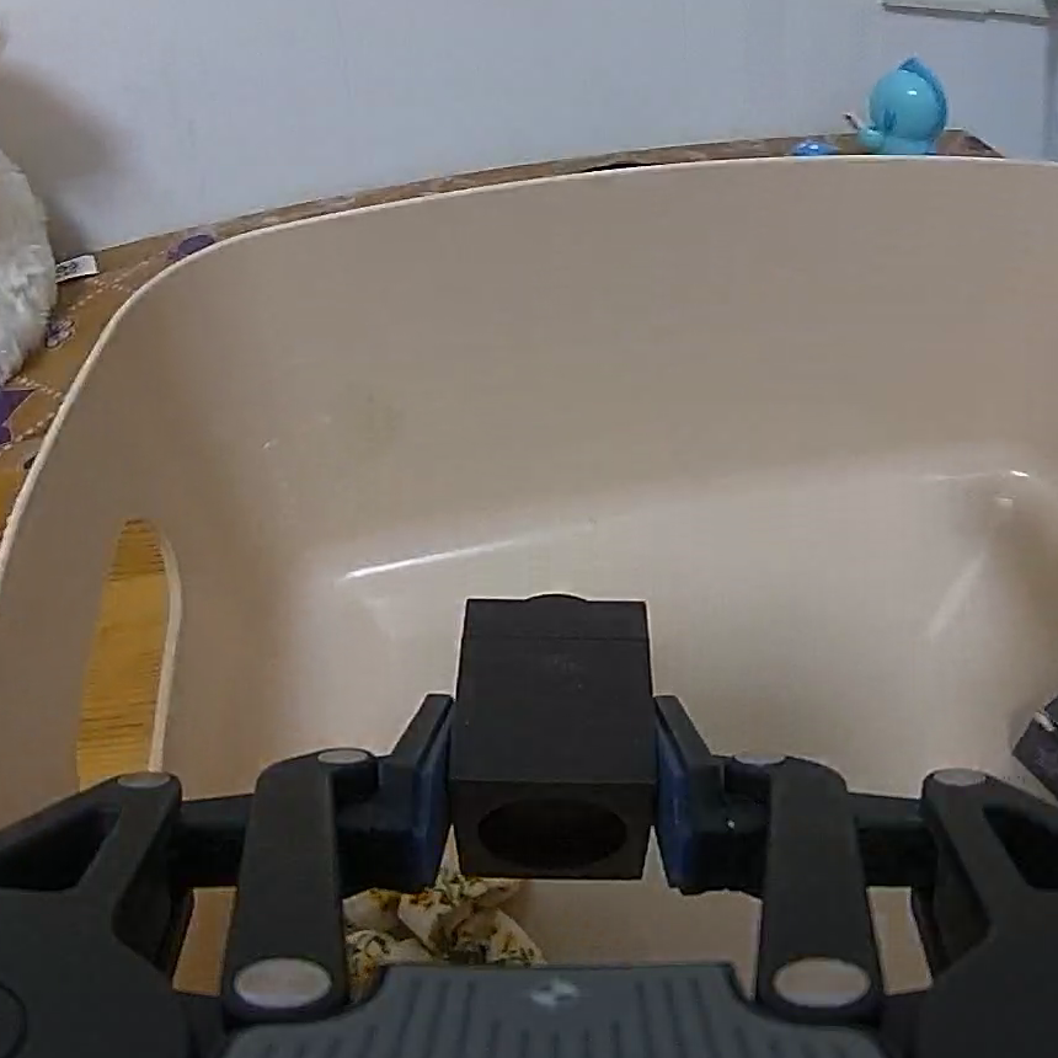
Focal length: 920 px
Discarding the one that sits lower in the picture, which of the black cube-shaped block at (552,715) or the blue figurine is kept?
the blue figurine
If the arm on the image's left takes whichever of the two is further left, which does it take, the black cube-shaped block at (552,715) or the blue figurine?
the black cube-shaped block
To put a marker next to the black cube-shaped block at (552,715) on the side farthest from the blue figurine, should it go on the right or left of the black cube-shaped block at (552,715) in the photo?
left
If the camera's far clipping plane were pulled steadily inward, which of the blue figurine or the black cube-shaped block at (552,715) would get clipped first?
the blue figurine
